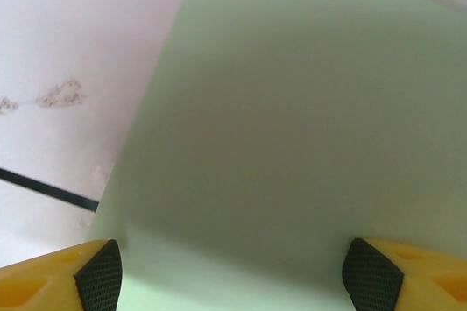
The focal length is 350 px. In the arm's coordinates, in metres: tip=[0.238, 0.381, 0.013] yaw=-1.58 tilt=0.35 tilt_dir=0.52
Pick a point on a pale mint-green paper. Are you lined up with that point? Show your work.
Pale mint-green paper: at (323, 107)
Going straight down, the gripper lands at: (239, 248)
Error right in the picture: about 0.022 m
Error up in the picture: about 0.039 m
Picture right, in the arm's axes = (cos(yaw), sin(yaw)) = (cos(-1.58), sin(-1.58)) = (-0.009, -1.000)
Picture up, in the arm's axes = (-sin(yaw), cos(yaw)) = (1.000, -0.009)
Move = error right * picture right + error up * picture up = 0.022 * (-0.009, -1.000) + 0.039 * (1.000, -0.009) = (0.039, -0.022) m
New position = tip + move = (0.238, 0.381) + (0.039, -0.022) = (0.277, 0.359) m
Distance to move = sqrt(0.039^2 + (-0.022)^2) = 0.045 m
Lined up (within 0.02 m)? 0.045 >= 0.02, so no
